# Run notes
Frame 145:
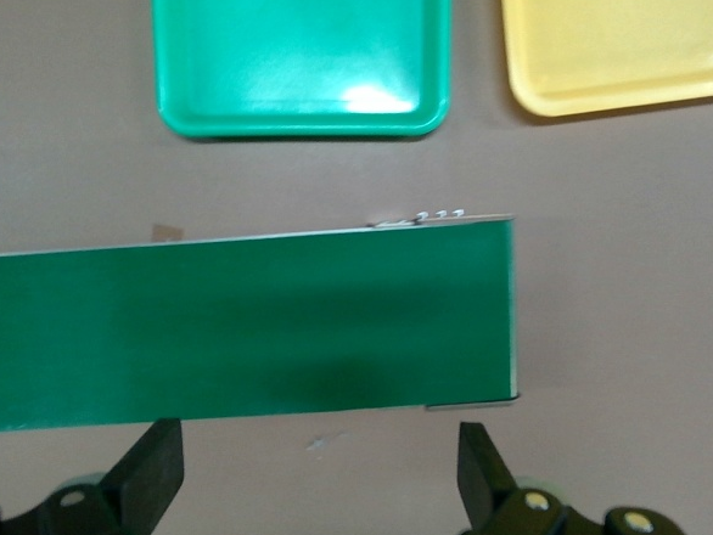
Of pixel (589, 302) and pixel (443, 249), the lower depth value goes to pixel (443, 249).
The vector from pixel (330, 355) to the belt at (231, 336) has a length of 8.3cm.
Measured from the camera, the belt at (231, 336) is 38.3cm away.
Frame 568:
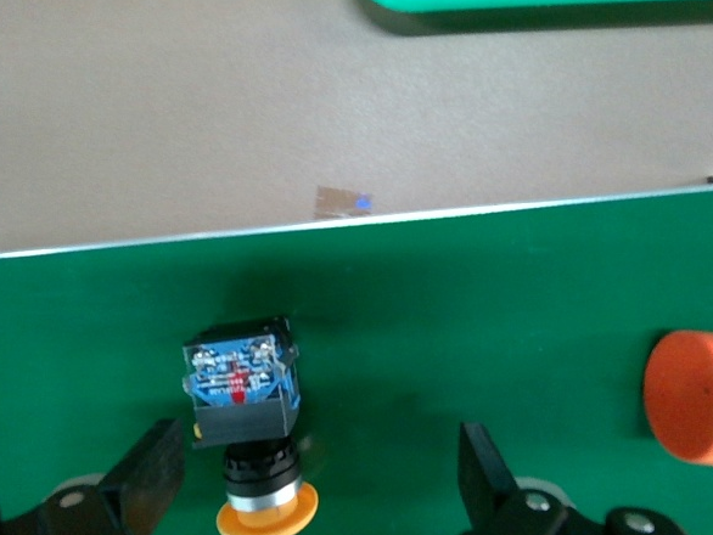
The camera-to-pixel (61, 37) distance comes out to 24.1cm.
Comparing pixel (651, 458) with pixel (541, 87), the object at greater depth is pixel (541, 87).
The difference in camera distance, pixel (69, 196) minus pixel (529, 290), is 7.2cm.
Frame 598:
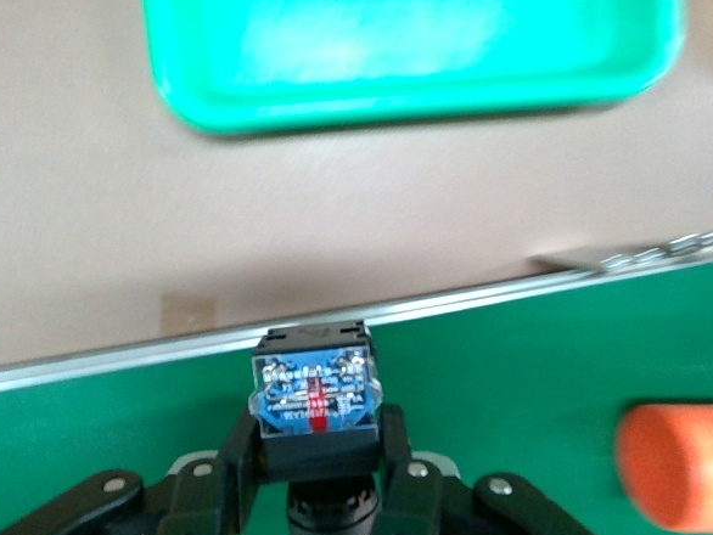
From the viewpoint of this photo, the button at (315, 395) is 13.7cm away.
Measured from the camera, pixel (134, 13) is 22.8cm away.
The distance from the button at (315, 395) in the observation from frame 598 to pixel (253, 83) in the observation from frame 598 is 16.9cm.
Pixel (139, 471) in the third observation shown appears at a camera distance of 18.8cm.
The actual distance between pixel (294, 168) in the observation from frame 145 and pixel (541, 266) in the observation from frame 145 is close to 24.9cm.
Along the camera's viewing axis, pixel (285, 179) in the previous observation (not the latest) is 24.8cm out.
